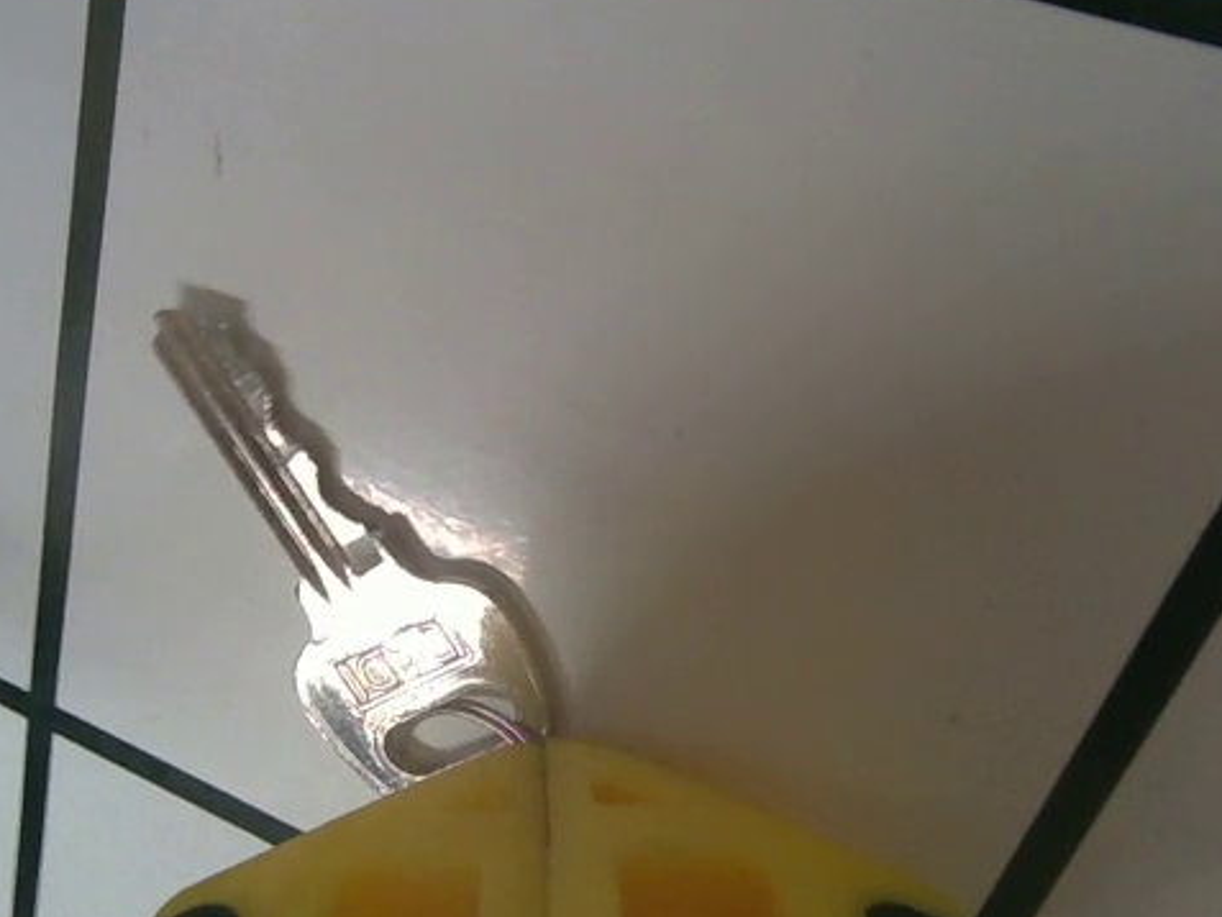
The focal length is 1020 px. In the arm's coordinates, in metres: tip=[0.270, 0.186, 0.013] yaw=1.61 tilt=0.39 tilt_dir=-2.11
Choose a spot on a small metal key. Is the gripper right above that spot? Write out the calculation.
Small metal key: at (418, 641)
Spot straight below the gripper: (561, 768)
Error right in the image ≈ -0.014 m
Error up in the image ≈ 0.013 m
Image right, in the arm's axes = (cos(yaw), sin(yaw)) = (cos(1.61), sin(1.61)) = (-0.039, 0.999)
Image up, in the arm's axes = (-sin(yaw), cos(yaw)) = (-0.999, -0.039)
Move = error right × image right + error up × image up = -0.014 × (-0.039, 0.999) + 0.013 × (-0.999, -0.039) = (-0.012, -0.014) m
New position = tip + move = (0.270, 0.186) + (-0.012, -0.014) = (0.258, 0.172) m
Distance to move = √((-0.012)² + (-0.014)²) = 0.018 m
Lined up (within 0.02 m)? 0.018 < 0.02, so yes
